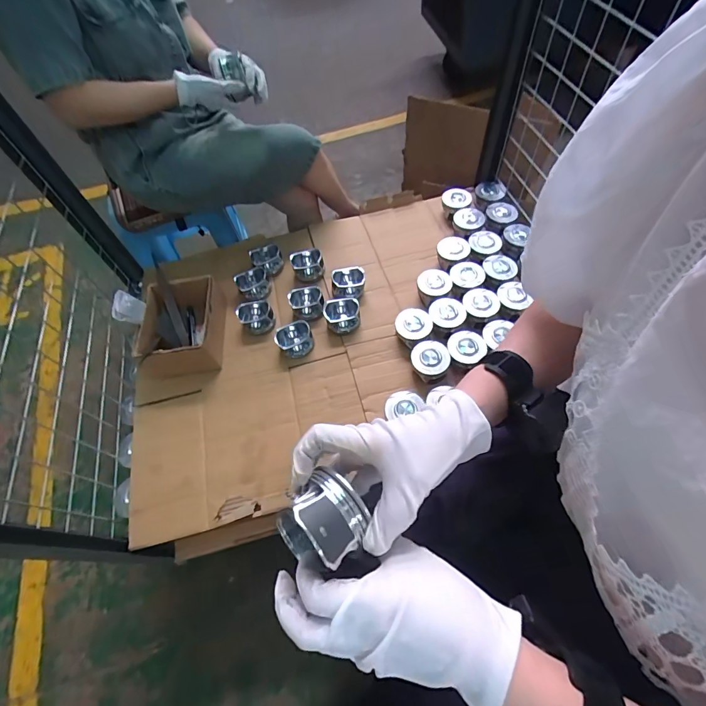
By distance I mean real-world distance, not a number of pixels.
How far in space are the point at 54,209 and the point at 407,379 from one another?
0.77 m

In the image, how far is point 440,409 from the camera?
32.4 centimetres

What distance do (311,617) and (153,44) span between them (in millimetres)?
908

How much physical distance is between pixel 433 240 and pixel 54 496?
49.08 inches

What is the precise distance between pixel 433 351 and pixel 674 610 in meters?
0.56

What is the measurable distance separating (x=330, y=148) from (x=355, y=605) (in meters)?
1.81

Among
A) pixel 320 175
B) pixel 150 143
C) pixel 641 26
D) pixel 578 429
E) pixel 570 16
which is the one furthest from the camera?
pixel 320 175

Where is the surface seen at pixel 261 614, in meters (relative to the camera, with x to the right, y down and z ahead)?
(-0.220, 0.630, 0.940)

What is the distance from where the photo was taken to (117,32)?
0.65 meters

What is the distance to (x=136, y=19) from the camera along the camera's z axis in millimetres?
664

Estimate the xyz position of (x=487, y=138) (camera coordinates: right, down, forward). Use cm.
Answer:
(31.8, -50.6, 92.2)

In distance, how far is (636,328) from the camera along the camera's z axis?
0.25 m

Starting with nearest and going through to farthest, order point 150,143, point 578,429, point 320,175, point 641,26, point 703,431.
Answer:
1. point 703,431
2. point 578,429
3. point 641,26
4. point 150,143
5. point 320,175

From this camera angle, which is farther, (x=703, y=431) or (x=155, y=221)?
(x=155, y=221)

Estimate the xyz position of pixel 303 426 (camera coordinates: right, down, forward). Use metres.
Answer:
(-0.098, 0.145, 0.774)

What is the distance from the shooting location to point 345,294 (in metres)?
0.88

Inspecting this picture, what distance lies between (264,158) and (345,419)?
23.37 inches

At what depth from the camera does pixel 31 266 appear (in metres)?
1.29

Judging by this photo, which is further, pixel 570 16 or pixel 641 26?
pixel 570 16

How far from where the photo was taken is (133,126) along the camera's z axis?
0.75 metres

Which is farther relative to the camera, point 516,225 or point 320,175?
point 320,175

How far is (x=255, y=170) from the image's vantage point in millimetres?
886

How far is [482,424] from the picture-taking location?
0.30 m
